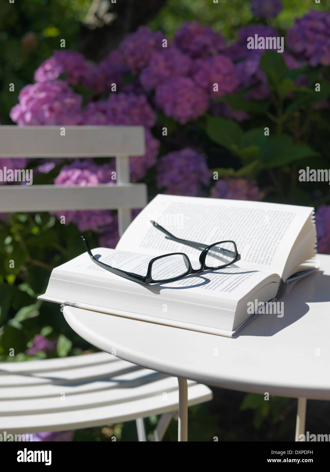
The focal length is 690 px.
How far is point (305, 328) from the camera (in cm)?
64.2
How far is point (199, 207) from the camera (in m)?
0.83
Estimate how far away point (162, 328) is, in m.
0.64
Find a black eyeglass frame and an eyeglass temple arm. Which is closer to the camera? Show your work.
Black eyeglass frame: pixel (152, 261), depth ≈ 66.5 cm
Eyeglass temple arm: pixel (186, 240), depth ≈ 78.0 cm
Comparison: 66.5 < 78.0
Closer to the camera: black eyeglass frame
